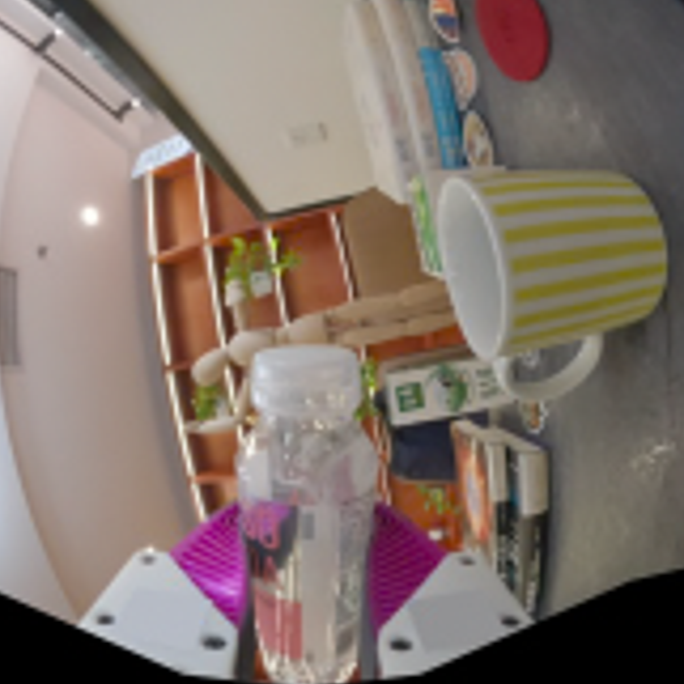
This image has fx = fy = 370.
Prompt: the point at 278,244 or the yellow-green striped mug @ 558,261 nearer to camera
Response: the yellow-green striped mug @ 558,261

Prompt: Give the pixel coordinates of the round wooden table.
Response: not visible

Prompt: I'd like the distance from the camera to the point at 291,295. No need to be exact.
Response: 2.5 m

